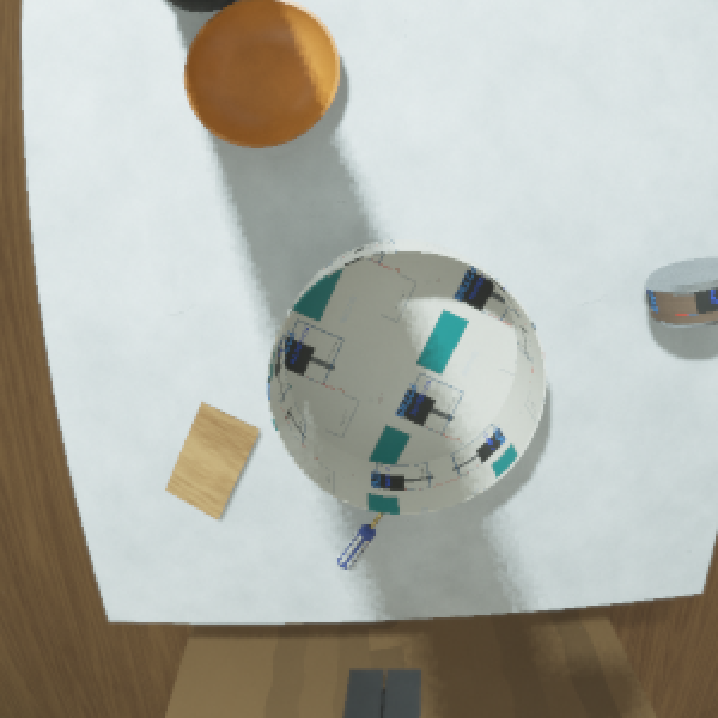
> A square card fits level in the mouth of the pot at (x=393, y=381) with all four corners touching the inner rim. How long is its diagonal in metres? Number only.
0.20
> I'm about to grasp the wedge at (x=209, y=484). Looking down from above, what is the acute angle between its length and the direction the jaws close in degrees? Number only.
61
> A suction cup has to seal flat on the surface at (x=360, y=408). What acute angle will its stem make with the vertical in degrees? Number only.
0
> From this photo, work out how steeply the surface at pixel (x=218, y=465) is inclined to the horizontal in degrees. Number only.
10
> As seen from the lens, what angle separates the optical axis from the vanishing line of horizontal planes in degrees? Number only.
74
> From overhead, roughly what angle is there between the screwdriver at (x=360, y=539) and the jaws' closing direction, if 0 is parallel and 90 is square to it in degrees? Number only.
55
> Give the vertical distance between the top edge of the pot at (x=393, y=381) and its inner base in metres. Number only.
0.08
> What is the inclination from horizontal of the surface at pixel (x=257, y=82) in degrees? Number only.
0
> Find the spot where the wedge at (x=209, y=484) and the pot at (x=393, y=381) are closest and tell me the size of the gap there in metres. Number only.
0.04
